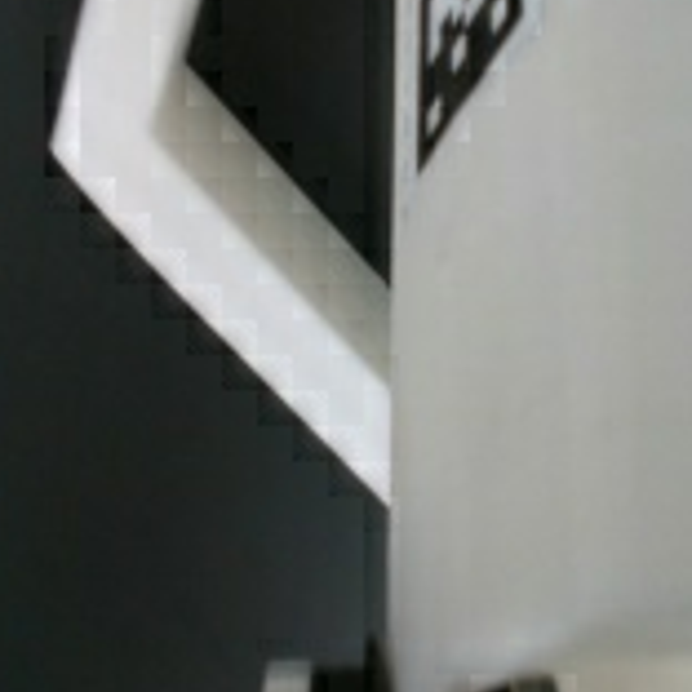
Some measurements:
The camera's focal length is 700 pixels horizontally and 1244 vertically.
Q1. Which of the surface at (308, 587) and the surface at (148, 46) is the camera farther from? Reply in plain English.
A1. The surface at (308, 587) is deeper.

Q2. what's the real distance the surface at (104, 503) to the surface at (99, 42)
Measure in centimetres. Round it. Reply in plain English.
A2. About 12 cm, straight-line.

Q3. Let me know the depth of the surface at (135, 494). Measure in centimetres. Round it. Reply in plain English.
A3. 26 cm, roughly.

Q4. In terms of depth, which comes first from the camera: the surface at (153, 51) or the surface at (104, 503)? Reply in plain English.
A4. The surface at (153, 51) is nearer.

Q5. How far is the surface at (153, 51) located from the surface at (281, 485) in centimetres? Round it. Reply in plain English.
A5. Roughly 11 cm in a straight line.

